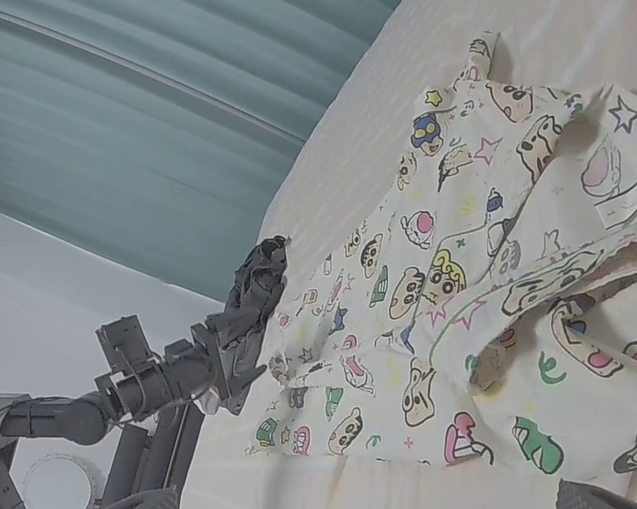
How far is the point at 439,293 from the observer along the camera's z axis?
0.303 m

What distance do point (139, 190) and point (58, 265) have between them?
1.022 metres

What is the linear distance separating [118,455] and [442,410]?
2740mm

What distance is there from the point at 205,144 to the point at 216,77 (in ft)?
1.215

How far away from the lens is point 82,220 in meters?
2.615

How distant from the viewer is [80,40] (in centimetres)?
169.5

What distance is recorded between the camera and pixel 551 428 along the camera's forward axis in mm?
149

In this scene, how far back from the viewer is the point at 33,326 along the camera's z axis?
2.477 m

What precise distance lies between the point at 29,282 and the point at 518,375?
3242 mm

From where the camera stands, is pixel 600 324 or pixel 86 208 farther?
pixel 86 208

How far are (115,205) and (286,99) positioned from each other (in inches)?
53.28

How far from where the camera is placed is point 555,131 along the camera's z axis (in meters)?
0.223

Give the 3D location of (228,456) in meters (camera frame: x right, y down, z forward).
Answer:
(-0.200, 0.429, 0.798)

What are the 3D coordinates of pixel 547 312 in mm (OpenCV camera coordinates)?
(104, 25, 166)

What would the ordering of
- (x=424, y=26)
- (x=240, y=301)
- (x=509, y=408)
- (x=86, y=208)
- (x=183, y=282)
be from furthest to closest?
(x=183, y=282)
(x=86, y=208)
(x=240, y=301)
(x=424, y=26)
(x=509, y=408)

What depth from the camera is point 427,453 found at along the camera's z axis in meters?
0.232

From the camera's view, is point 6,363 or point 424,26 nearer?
point 424,26

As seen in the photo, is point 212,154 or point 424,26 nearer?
point 424,26

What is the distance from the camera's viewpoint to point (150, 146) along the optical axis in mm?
2105

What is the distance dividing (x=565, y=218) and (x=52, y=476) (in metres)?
3.084

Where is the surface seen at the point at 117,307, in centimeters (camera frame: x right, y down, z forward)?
(-147.0, 35.9, 277.8)

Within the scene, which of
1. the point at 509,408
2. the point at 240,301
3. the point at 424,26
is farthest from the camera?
the point at 240,301

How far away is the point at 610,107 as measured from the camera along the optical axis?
20.2 cm
